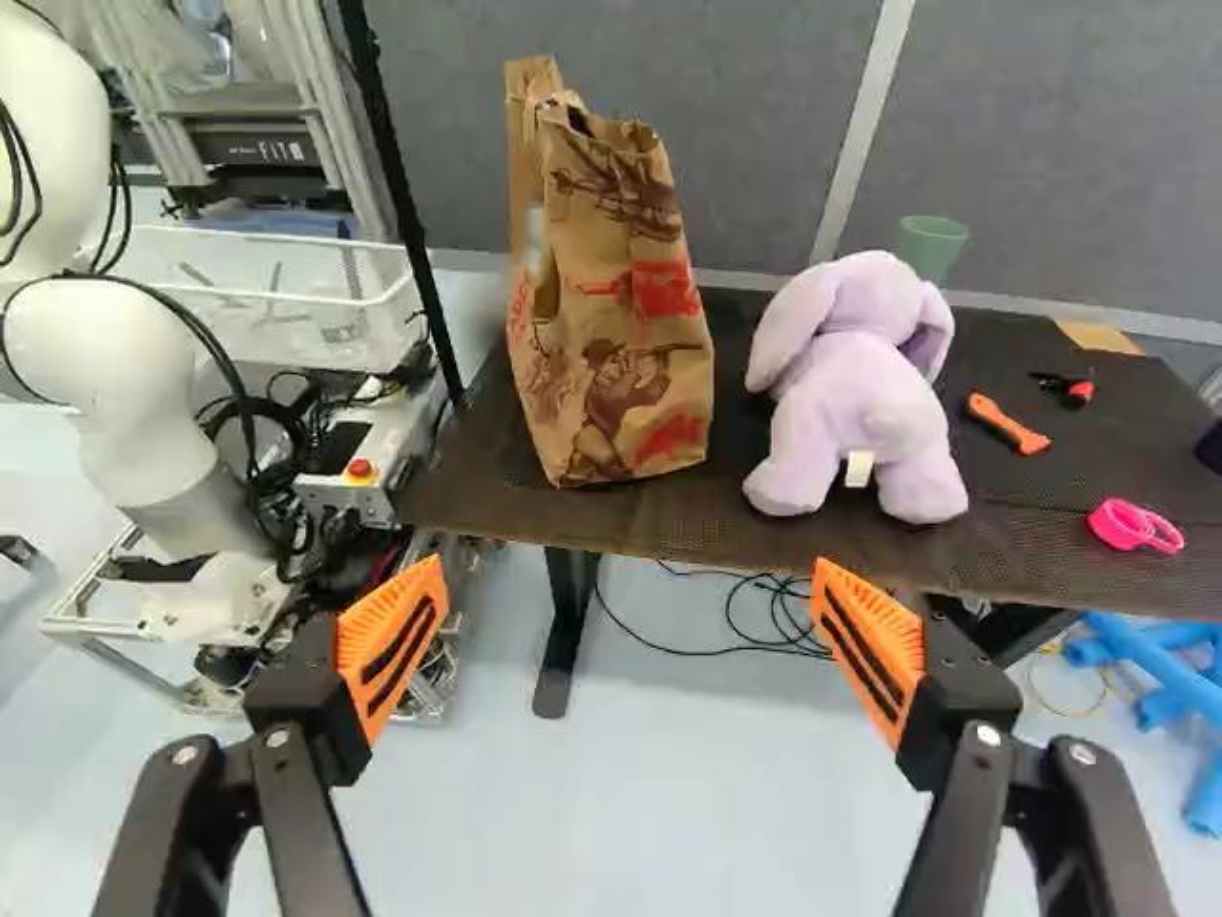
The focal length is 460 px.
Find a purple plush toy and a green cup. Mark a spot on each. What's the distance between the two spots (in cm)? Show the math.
Purple plush toy: pixel (860, 392), depth ~ 43.0 cm
Green cup: pixel (932, 245), depth ~ 65.3 cm
Gap across the image ~ 34.1 cm
Depth gap = 65.3 - 43.0 = 22.3 cm
Distance = sqrt(gap across the image**2 + depth gap**2) = sqrt(34.1**2 + 22.3**2) = 40.7 cm
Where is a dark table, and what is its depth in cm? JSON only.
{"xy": [669, 512], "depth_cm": 49.7}
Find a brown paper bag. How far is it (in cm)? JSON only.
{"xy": [615, 314], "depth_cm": 36.3}
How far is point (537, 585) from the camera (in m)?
1.136
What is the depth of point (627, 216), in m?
0.311
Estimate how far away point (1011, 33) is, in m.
0.633
